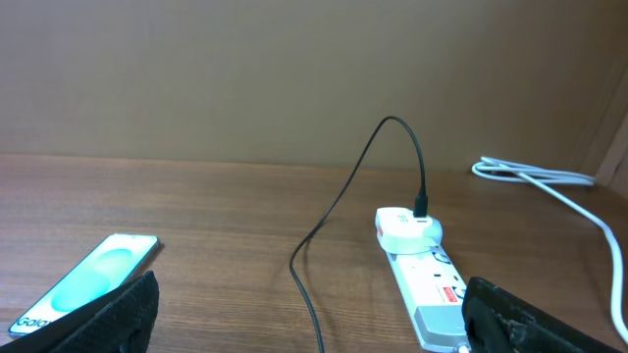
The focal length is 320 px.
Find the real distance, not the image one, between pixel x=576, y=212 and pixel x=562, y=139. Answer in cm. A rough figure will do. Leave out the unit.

17

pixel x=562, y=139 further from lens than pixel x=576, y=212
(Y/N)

Y

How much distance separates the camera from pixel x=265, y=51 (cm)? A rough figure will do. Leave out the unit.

55

